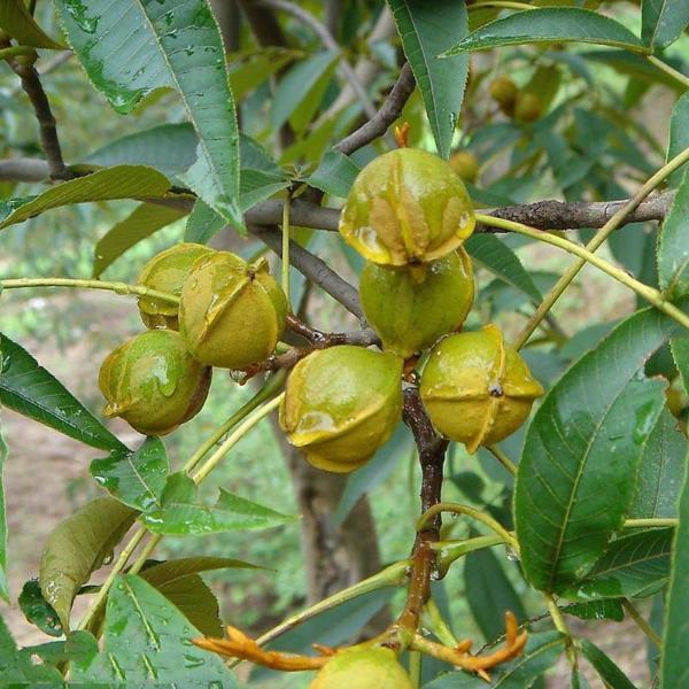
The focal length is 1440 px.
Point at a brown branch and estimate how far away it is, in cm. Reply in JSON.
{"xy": [43, 117], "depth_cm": 46.7}
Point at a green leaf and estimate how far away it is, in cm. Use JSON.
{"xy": [586, 454], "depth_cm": 33.1}
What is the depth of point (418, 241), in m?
0.348
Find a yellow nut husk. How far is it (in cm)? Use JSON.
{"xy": [407, 209], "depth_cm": 34.9}
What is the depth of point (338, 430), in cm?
35.7
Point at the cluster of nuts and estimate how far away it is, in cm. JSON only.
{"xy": [343, 376], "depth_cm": 35.9}
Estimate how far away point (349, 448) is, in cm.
36.2
